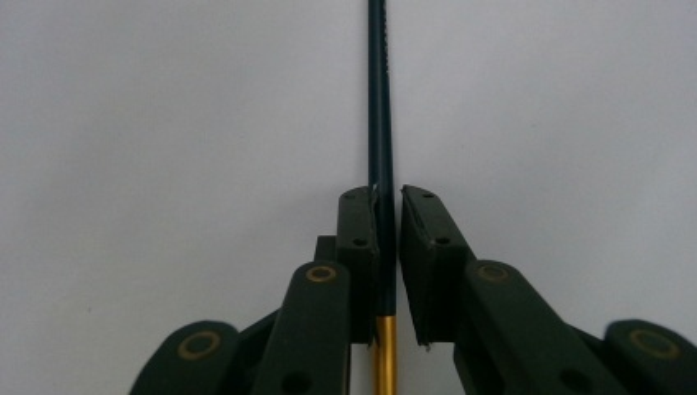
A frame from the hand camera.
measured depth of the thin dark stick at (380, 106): 11 cm.
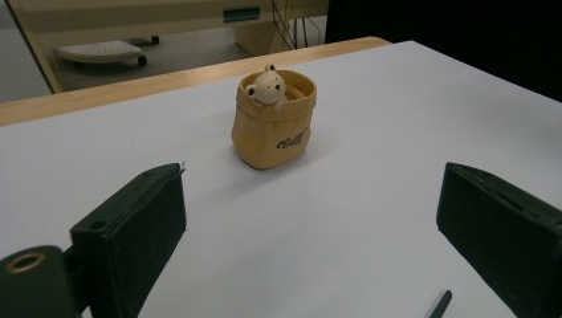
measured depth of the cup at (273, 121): 26 cm.
